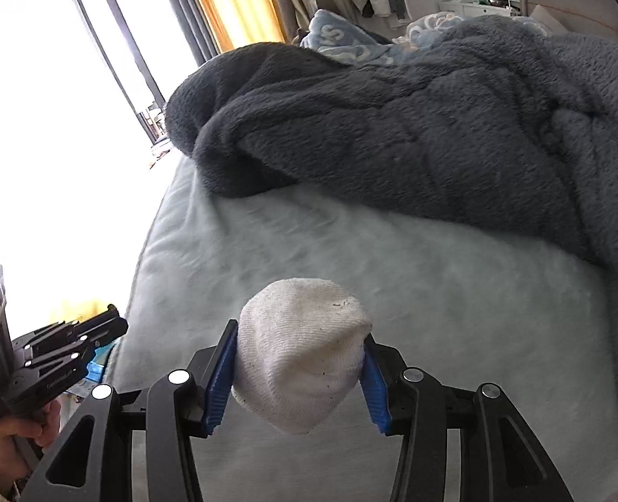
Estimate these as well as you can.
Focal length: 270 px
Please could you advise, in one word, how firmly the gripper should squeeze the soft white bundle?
Gently
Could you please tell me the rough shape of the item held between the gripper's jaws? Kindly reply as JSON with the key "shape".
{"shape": "round"}
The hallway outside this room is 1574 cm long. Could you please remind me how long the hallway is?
It is 1574 cm long.
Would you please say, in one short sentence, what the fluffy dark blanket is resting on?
The fluffy dark blanket is resting on the bed.
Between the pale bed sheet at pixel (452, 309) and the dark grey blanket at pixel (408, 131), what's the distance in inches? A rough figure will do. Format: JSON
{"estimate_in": 6}
